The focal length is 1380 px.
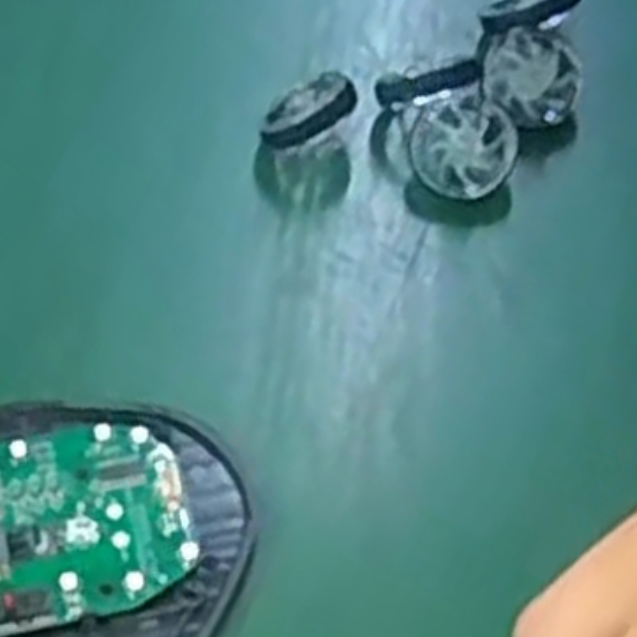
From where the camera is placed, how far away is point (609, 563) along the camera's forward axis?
0.723 ft

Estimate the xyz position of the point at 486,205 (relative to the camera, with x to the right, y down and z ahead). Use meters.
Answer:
(0.042, -0.028, 0.358)

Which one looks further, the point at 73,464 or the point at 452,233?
the point at 452,233

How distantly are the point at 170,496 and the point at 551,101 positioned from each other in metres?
0.149

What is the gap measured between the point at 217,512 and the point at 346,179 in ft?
0.348

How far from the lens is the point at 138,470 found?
0.987 ft

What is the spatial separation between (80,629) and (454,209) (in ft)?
0.477

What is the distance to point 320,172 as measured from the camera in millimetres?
365

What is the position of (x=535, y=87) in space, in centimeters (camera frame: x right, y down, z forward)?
(5.6, -6.0, 36.9)

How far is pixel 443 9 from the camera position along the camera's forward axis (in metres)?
0.399

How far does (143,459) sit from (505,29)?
0.156 meters

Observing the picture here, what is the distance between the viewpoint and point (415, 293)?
346mm

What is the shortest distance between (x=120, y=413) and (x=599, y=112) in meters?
0.158

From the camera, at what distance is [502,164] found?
35.7 centimetres

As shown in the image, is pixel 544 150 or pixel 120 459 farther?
pixel 544 150

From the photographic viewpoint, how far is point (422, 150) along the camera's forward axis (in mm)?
359

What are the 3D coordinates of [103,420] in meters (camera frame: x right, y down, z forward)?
(-0.049, 0.023, 0.311)

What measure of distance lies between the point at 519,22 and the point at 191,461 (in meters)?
0.152

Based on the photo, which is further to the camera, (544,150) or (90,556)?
(544,150)

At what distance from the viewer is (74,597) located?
28.3 cm

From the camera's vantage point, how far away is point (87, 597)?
284mm
